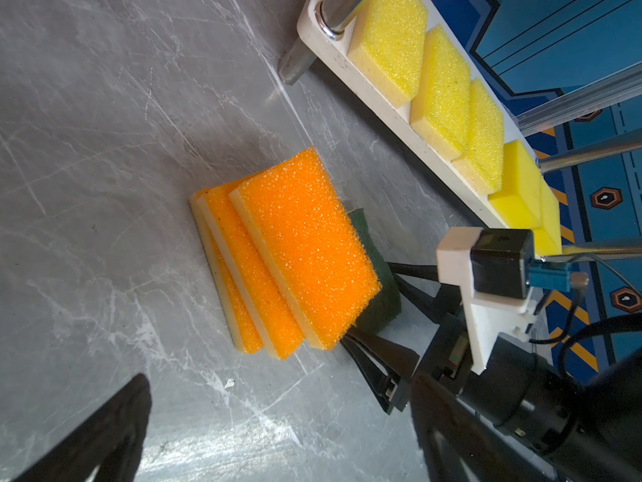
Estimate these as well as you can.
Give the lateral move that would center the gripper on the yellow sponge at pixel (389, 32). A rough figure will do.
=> 10 cm to the right, more or less.
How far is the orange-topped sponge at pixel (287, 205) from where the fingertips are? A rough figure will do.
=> About 11 cm.
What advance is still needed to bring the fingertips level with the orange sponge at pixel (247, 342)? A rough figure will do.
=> Looks like 8 cm.
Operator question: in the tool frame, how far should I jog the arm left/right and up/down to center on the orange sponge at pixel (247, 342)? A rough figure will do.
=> The gripper should go 2 cm to the left and 6 cm down.
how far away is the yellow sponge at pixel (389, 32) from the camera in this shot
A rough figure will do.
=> I'd estimate 23 cm.
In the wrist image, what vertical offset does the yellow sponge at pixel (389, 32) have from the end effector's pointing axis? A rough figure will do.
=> Shift 13 cm up to line up.
